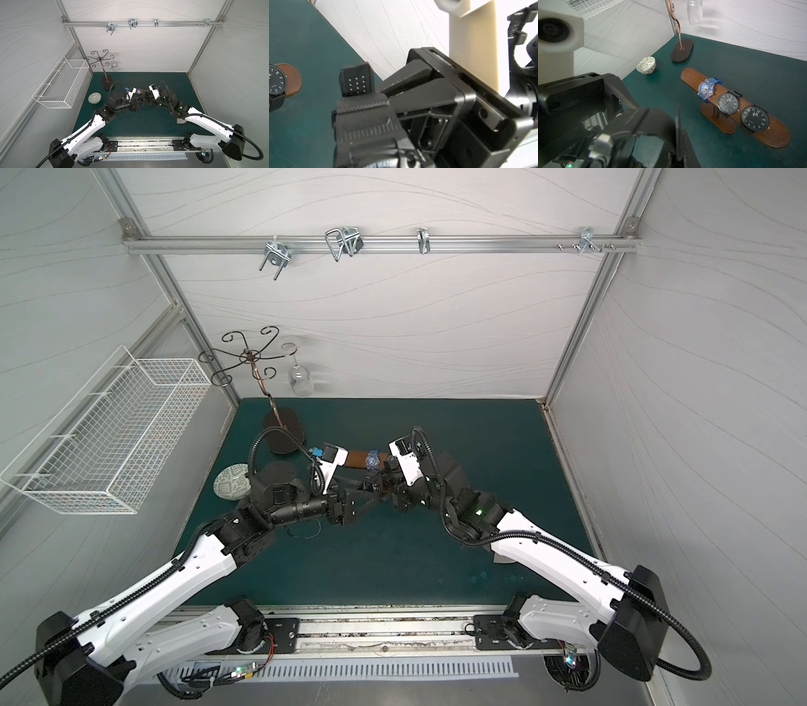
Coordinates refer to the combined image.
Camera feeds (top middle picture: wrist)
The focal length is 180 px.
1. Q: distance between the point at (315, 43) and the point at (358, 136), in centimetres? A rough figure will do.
57 cm.
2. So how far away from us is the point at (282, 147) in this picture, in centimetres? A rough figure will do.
30 cm.
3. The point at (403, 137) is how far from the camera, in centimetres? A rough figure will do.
8 cm.
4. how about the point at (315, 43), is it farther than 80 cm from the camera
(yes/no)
No.
